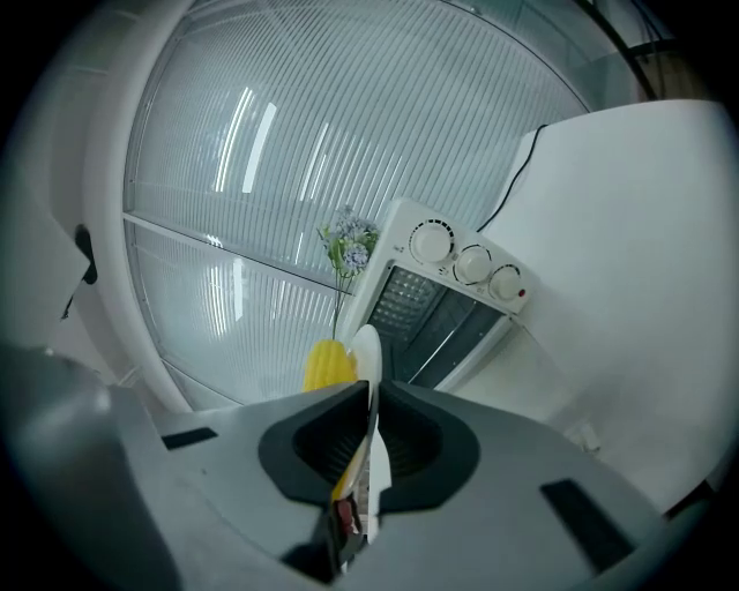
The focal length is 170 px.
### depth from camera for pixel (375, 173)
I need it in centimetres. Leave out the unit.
40.5

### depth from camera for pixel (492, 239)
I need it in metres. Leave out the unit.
0.377

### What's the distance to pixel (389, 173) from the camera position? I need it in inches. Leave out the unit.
15.8

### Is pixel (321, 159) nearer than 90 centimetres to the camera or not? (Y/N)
Y

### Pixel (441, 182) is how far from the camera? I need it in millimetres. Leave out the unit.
404

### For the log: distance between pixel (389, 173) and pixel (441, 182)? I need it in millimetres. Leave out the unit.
142

